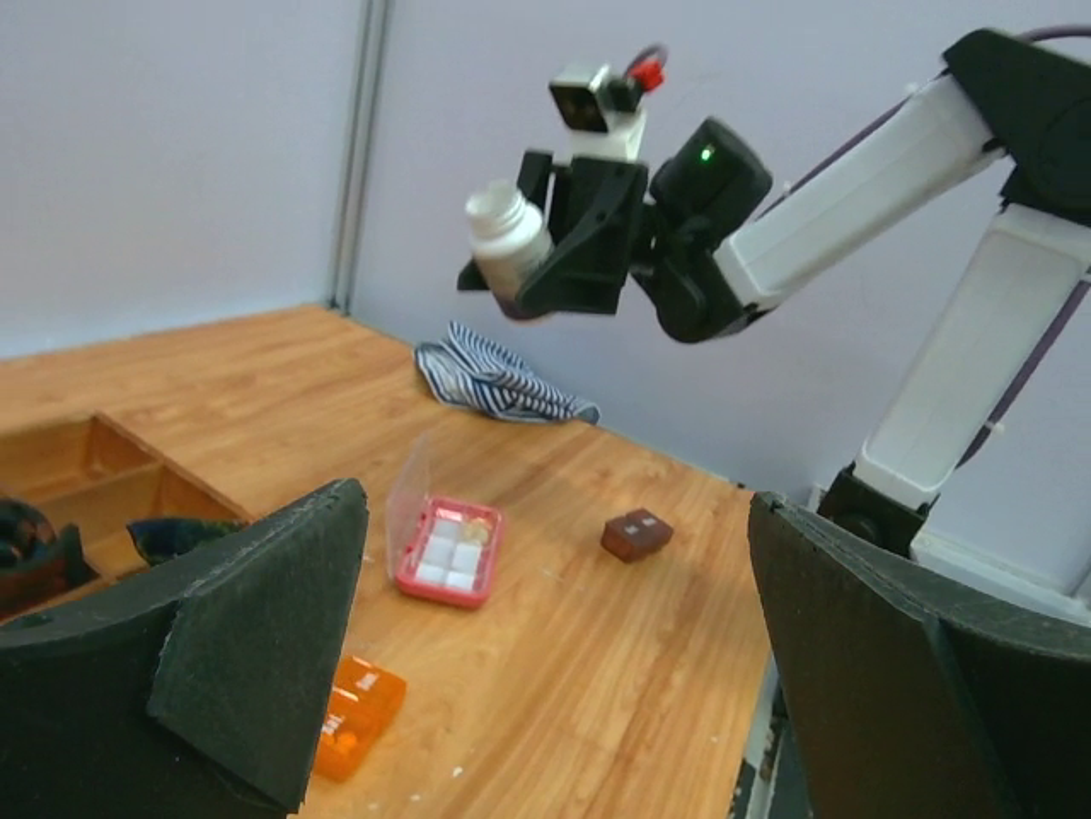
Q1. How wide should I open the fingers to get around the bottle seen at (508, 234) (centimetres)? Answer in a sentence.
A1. The true width of the bottle seen at (508, 234) is 5.0 centimetres.

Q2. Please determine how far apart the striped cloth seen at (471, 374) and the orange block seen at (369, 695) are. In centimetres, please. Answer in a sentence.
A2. The estimated distance from the orange block seen at (369, 695) to the striped cloth seen at (471, 374) is 45.7 centimetres.

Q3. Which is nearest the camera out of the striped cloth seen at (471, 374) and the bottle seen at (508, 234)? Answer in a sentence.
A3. Of the striped cloth seen at (471, 374) and the bottle seen at (508, 234), the lower depth value goes to the bottle.

